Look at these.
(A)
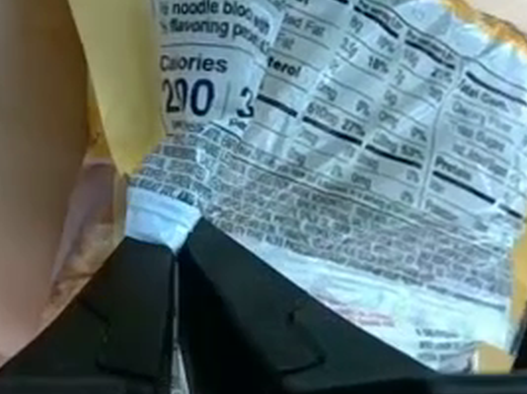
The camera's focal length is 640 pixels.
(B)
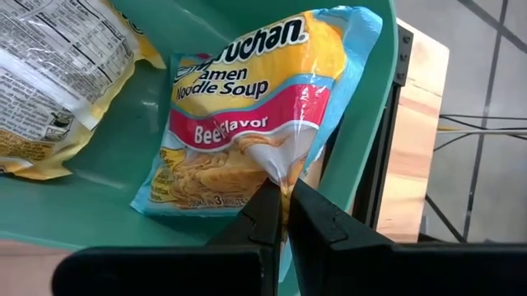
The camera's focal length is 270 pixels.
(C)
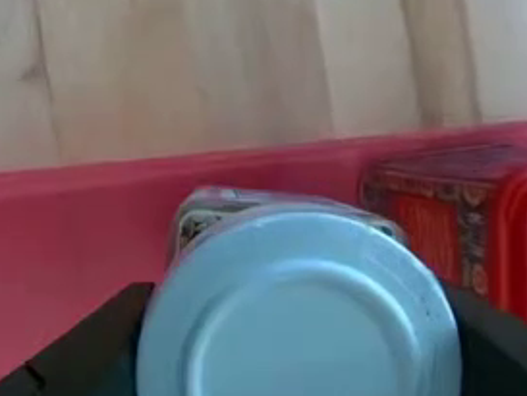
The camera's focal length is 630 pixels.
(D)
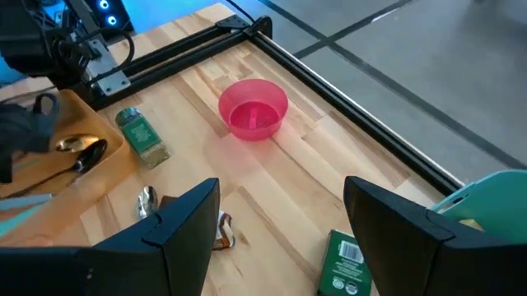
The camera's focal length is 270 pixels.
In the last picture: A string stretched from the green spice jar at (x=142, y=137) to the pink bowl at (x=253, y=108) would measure 19.8 cm.
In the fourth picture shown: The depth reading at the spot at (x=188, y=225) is 7.1 cm.
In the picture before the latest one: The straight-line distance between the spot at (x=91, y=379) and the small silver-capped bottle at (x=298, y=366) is 2.8 cm.
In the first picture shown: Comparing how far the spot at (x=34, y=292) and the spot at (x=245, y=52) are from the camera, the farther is the spot at (x=34, y=292).
